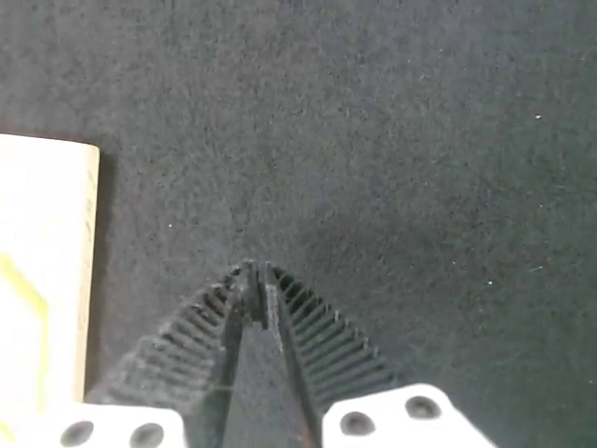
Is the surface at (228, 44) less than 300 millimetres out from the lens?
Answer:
Yes.
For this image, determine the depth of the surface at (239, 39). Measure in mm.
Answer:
147 millimetres from the camera.
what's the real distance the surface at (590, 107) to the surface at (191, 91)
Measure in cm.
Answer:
Approximately 14.2 centimetres.
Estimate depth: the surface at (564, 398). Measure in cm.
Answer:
About 16.1 centimetres.
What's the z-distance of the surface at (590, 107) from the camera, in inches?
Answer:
It's about 6.0 inches away.
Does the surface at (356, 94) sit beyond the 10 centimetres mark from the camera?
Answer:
Yes.
